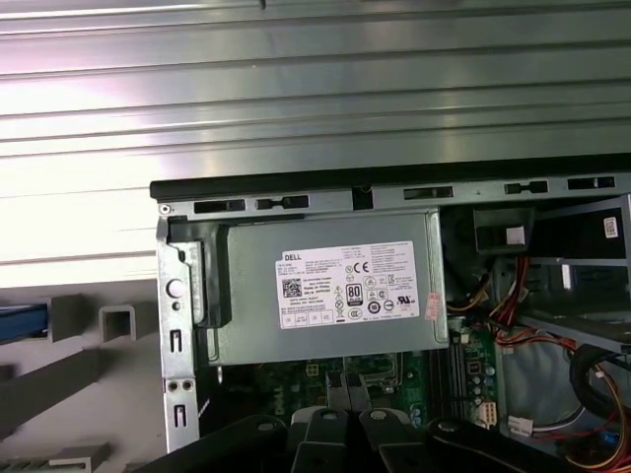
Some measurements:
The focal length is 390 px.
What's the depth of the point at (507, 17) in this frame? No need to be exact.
approximately 392 millimeters
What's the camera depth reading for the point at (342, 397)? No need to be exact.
approximately 136 millimeters
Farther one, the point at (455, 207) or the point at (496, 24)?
the point at (496, 24)
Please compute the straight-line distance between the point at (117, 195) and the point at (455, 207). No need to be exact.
approximately 312 millimeters
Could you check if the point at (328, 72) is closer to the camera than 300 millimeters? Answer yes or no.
no
